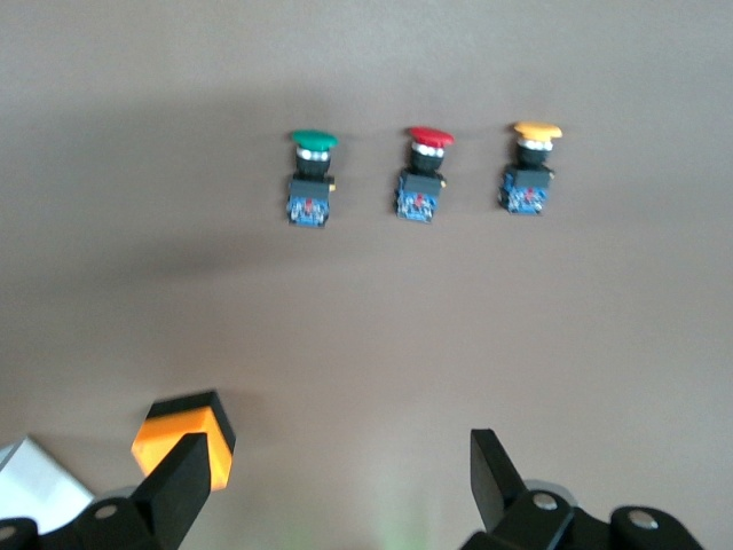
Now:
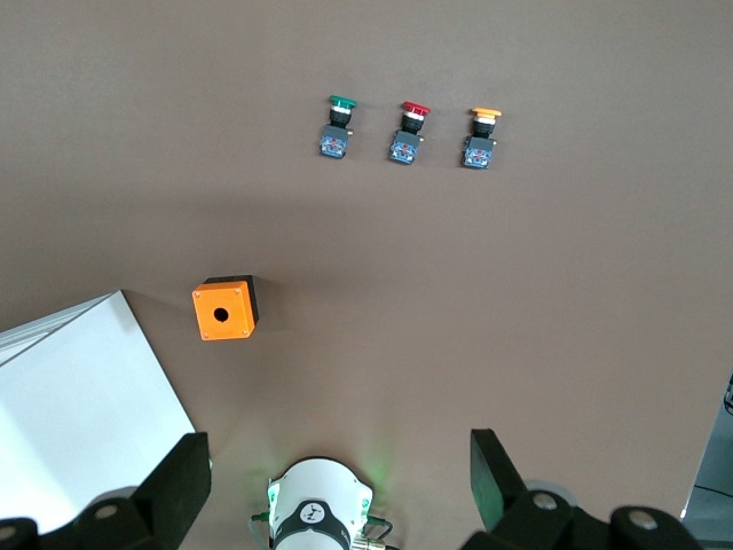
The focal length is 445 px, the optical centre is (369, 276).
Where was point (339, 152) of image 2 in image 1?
[319, 218]
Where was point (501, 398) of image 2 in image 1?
[555, 470]
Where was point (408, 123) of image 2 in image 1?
[421, 162]
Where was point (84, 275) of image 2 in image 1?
out of view
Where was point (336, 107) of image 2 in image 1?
[304, 151]
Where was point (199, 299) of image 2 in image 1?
[144, 455]
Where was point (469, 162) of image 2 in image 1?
[515, 206]
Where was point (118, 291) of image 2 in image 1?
[25, 440]
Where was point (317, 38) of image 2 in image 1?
[257, 36]
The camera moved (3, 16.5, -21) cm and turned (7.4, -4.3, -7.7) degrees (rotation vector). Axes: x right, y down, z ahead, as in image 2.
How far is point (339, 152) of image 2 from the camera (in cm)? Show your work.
In image 1: (319, 218)
Lens distortion: small
Corrected for the turn = (319, 218) rotated by (-7.4, 4.3, 7.7) degrees = (357, 272)
Shift in y = 272 - 152 = 120 px
Pixels from centre = 272 - 276 = -4 px
Depth = (focal length * move down - pixels from centre * move ahead) / shift = (445 * 16.5 - (-4) * (-21)) / 120 = (7342.5 - 84) / 120 = 7258.5 / 120 = 60.5 cm
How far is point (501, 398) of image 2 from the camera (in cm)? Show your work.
In image 1: (555, 470)
Lens distortion: small
Corrected for the turn = (555, 470) rotated by (-7.4, 4.3, 7.7) degrees = (576, 580)
Shift in y = 580 - 398 = 182 px
Pixels from centre = 580 - 276 = 304 px
Depth = (focal length * move down - pixels from centre * move ahead) / shift = (445 * 16.5 - 304 * (-21)) / 182 = (7342.5 - (-6384)) / 182 = 13726.5 / 182 = 75.4 cm
